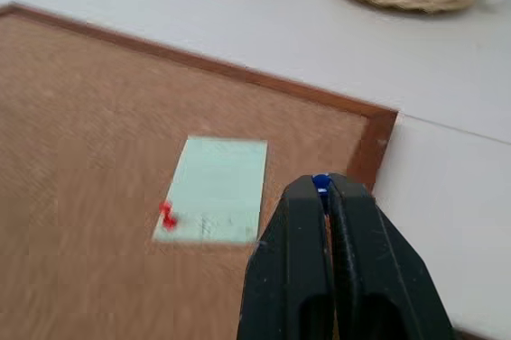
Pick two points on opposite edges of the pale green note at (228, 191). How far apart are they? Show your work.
Physical size ≈ 4.9 cm
Opposite edges: (170, 187), (261, 194)
Apparent size = sqrt((261 - 170)^2 + (194 - 187)^2) = 91 px
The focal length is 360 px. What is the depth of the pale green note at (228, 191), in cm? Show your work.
Depth = focal length * physical size / apparent size = 360 * 4.9 / 91 = 19.4 cm
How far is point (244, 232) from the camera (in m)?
0.174
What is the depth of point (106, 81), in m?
0.262
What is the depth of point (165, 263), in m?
0.158
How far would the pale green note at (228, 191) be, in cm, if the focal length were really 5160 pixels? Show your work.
Depth = focal length * physical size / apparent size = 5160 * 4.9 / 91 = 277.8 cm
